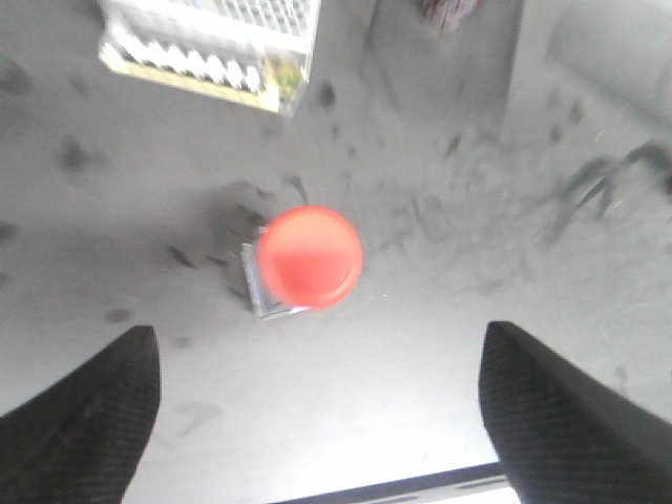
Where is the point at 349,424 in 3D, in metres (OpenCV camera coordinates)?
(0.014, 0.097, 0.259)

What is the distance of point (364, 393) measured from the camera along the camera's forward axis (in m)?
0.27

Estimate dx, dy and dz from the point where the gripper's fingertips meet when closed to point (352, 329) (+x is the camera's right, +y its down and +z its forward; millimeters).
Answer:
(16, 21, 149)

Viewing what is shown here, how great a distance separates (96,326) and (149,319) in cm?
2.3

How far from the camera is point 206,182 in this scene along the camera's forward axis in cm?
26.5

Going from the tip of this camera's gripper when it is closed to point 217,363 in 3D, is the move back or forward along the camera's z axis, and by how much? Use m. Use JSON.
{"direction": "forward", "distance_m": 0.128}

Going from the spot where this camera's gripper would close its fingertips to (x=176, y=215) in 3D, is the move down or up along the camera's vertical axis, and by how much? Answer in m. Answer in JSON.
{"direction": "up", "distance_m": 0.037}

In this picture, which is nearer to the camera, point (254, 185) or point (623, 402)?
point (623, 402)

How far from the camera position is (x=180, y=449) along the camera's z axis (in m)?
0.24

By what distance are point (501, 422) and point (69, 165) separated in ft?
0.72

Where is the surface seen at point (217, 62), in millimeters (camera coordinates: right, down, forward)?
(-51, -82, 257)

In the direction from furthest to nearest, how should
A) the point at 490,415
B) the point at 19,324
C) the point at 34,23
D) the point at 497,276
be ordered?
the point at 497,276 > the point at 34,23 > the point at 19,324 > the point at 490,415

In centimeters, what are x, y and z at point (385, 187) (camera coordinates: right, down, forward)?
(3.6, -2.4, 29.1)

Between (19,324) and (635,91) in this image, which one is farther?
(635,91)

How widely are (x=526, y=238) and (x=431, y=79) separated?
0.11 meters

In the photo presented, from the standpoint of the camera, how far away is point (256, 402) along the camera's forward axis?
0.25 meters

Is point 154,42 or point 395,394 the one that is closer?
point 154,42

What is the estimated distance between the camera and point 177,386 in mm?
243

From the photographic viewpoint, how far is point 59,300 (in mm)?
237

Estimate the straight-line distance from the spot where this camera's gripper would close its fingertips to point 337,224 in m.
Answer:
0.08

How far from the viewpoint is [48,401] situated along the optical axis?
8.4 centimetres

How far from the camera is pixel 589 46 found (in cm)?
35.2

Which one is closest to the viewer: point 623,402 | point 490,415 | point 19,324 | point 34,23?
point 623,402

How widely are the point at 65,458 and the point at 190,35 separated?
0.682 feet

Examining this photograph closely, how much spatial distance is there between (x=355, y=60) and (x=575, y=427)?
0.836 feet

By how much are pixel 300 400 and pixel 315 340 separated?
29 millimetres

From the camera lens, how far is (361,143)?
0.29m
